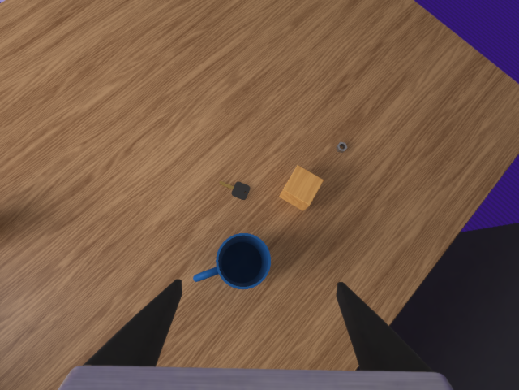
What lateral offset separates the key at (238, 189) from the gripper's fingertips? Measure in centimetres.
Probably 3.9 cm to the left.
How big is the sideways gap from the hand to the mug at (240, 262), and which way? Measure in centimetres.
Around 3.3 cm to the left.
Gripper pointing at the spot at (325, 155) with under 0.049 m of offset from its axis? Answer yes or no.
No.
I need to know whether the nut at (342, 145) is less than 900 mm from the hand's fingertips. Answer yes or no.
Yes.
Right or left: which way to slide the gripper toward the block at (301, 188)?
For the block at (301, 188), it's right.
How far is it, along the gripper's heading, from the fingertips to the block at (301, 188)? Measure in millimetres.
301 mm or so.
